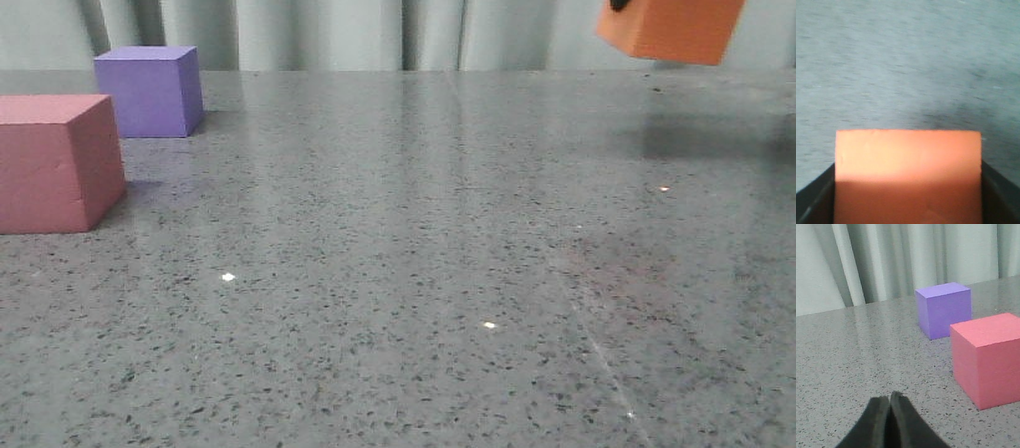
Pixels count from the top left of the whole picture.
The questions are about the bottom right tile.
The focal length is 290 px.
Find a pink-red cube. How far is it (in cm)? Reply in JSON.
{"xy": [1000, 358], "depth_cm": 22.7}
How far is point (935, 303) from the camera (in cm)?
37.8
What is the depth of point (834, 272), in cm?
62.4
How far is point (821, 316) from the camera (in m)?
0.60
